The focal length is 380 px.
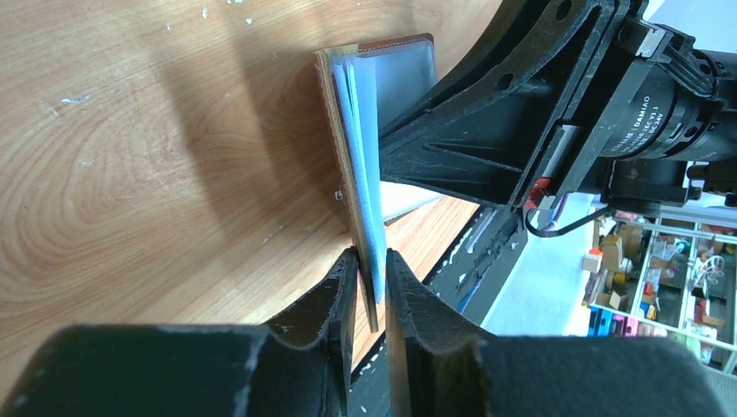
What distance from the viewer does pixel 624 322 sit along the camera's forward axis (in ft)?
11.730

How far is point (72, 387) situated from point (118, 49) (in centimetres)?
12.1

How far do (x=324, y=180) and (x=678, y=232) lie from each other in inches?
216.05

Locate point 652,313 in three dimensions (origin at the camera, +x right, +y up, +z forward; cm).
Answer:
(283.4, -103.5, 380.5)

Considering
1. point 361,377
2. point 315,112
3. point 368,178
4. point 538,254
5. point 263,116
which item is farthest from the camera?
point 538,254

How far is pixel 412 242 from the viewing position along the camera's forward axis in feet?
0.882

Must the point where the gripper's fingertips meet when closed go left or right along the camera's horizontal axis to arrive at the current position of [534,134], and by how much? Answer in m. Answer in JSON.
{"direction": "right", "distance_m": 0.073}

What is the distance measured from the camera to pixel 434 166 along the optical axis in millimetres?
190

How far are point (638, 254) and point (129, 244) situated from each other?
522.1cm

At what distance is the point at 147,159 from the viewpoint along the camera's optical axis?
0.420 feet

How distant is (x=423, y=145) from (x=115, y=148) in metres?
0.124

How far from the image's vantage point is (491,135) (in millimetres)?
179

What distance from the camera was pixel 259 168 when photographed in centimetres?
16.3

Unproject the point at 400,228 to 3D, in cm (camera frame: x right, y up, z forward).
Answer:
(1.7, -1.1, 25.3)

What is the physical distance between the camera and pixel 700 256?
13.368 ft

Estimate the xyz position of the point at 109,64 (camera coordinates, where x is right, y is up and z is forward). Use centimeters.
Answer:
(-8.2, 4.6, 11.5)

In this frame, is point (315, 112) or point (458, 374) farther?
point (315, 112)

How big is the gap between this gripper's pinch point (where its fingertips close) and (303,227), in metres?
0.053

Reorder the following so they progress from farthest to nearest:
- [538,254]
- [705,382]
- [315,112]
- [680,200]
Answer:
[538,254], [680,200], [315,112], [705,382]

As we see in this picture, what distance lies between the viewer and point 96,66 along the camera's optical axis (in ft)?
0.370

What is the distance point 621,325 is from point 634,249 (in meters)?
1.200

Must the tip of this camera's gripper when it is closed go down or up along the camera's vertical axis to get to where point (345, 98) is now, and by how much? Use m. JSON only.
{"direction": "up", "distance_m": 0.053}

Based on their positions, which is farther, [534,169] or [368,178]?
[534,169]

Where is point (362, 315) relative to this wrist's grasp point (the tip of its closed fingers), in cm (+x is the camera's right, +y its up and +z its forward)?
(-0.7, -4.8, 8.9)

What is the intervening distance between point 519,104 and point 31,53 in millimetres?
173

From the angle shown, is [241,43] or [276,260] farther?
[276,260]

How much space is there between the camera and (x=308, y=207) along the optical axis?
18.8 cm
